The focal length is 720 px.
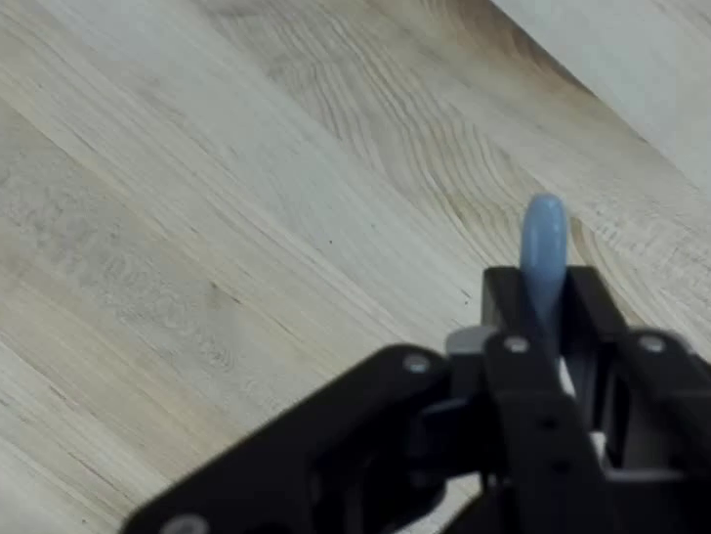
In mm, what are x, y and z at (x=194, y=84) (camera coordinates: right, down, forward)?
(-68, -78, 312)

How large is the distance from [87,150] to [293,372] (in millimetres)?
133

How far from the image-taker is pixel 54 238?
0.33 meters

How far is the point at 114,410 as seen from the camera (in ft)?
1.12

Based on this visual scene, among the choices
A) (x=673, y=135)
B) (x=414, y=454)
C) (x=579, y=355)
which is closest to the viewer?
(x=414, y=454)

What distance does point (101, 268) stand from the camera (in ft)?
1.08

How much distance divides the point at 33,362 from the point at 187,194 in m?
0.11

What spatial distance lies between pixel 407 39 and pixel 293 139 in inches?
2.53

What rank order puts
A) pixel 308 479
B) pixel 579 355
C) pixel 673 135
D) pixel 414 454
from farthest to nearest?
pixel 673 135
pixel 579 355
pixel 414 454
pixel 308 479

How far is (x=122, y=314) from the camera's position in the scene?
1.091 feet

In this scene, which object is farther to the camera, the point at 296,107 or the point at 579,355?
the point at 296,107

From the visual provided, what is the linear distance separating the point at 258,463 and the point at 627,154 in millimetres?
242

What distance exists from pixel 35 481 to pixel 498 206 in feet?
0.82

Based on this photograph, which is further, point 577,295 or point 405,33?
point 405,33

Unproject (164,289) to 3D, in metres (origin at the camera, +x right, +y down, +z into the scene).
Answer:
(-0.084, 0.010, 0.328)

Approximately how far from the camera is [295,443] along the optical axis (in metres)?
0.10

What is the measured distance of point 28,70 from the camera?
1.057 ft

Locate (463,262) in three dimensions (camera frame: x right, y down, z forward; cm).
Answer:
(4.7, -0.2, 30.7)

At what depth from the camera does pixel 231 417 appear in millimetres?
332

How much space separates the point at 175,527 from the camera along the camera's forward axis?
3.42 inches

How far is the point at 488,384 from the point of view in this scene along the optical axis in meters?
0.12

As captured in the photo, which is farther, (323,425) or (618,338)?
(618,338)

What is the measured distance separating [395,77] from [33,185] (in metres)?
0.17
